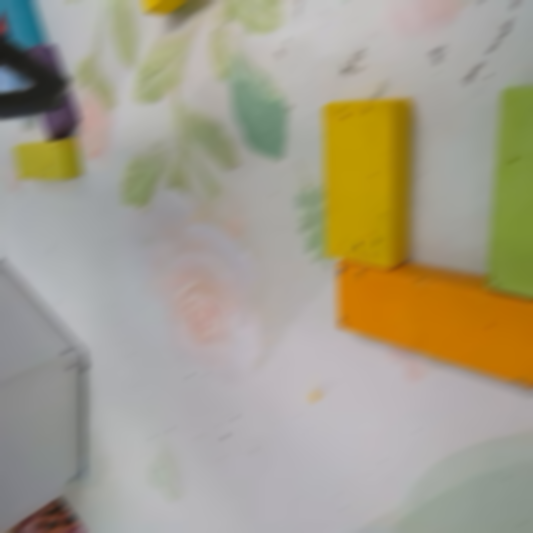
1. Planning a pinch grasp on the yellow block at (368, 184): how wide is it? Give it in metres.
It's about 0.032m across.
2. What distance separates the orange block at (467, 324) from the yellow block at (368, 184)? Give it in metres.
Best guess: 0.057m.
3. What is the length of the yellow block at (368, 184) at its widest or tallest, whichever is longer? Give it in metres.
About 0.059m, I think.
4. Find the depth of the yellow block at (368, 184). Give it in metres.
It's about 0.174m away.
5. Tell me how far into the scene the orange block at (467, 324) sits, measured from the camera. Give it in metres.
Somewhere near 0.159m.
